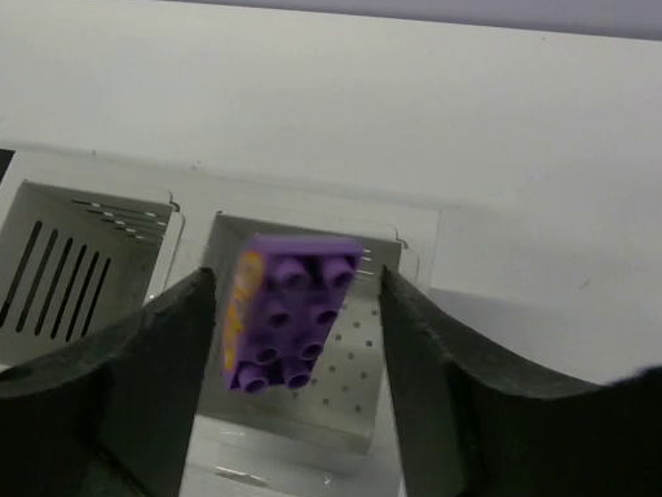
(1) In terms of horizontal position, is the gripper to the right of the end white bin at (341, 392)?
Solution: No.
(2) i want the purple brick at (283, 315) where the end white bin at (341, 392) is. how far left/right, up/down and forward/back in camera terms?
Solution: 2.5 cm right, 6.4 cm down, 11.7 cm forward.
